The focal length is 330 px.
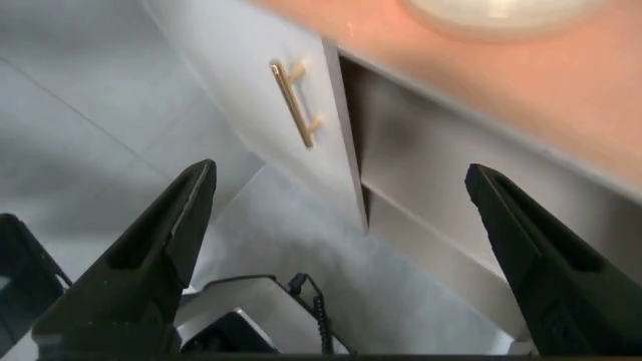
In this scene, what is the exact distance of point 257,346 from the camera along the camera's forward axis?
0.714 metres

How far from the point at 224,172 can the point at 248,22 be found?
0.647m

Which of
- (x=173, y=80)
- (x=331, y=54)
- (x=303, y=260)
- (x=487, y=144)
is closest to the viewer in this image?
(x=331, y=54)

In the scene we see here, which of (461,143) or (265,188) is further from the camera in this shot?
(265,188)

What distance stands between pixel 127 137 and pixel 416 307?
76.2 centimetres

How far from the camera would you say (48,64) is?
51.3cm

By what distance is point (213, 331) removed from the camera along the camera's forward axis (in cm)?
75.9

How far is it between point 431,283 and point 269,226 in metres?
0.483

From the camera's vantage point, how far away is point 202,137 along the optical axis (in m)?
0.830

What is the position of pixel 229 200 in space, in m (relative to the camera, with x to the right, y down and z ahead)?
(-0.291, 0.062, 1.055)

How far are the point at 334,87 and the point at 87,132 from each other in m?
0.522

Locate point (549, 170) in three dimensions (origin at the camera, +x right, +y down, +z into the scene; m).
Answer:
(0.323, -0.014, 0.459)

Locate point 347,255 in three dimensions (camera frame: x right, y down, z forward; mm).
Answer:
(76, 203, 895)

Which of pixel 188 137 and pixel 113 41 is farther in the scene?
pixel 188 137

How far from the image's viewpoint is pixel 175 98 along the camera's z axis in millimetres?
707

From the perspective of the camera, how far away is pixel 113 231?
0.813m

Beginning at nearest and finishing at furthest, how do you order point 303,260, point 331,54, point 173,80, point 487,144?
point 331,54 < point 487,144 < point 173,80 < point 303,260

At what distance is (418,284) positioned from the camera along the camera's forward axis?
2.675 ft

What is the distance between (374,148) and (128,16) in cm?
47.2

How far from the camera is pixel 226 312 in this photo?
2.508ft

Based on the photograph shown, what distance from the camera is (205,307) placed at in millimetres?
787

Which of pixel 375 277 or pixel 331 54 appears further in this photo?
pixel 375 277

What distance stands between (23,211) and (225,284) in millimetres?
428
